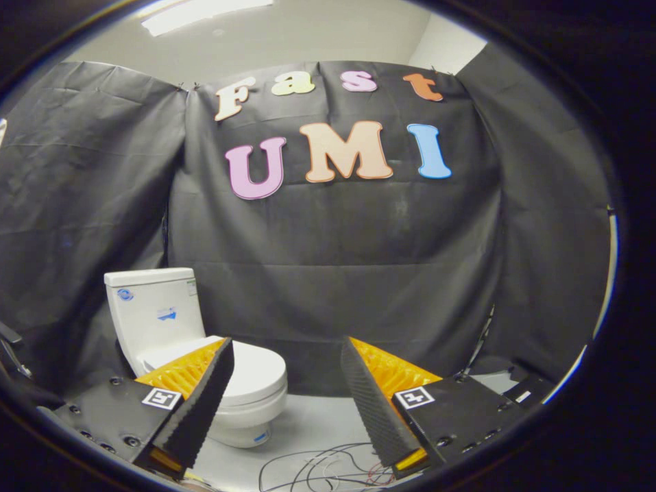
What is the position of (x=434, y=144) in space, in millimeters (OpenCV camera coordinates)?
(446, -465, 749)

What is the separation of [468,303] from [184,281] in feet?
3.630

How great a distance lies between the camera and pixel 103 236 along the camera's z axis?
20.84 inches

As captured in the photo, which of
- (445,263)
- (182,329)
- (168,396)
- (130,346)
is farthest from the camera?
(445,263)

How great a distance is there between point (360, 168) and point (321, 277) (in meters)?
0.490

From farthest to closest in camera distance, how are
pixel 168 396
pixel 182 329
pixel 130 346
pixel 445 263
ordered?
1. pixel 445 263
2. pixel 182 329
3. pixel 130 346
4. pixel 168 396

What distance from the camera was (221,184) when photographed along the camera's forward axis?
89.0cm

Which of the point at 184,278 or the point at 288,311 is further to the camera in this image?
the point at 288,311

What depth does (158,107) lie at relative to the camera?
2.263 ft

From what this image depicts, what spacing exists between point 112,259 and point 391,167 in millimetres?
1184

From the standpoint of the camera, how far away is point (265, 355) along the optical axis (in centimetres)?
56.9

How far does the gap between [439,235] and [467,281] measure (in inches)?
9.69

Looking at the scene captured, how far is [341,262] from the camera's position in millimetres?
833

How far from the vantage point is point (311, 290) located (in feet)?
2.767

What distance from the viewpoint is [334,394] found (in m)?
0.829

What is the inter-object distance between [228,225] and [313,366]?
0.798 metres

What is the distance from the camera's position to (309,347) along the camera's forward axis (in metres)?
0.843

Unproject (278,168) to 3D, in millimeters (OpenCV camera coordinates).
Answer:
(-191, -366, 849)

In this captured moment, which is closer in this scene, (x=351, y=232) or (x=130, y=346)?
(x=130, y=346)

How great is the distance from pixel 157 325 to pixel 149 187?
69.2 cm

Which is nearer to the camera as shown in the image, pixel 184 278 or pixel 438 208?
pixel 184 278

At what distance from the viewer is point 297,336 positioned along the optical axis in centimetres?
84.7

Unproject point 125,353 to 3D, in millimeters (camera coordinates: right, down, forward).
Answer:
(-666, 421, 428)
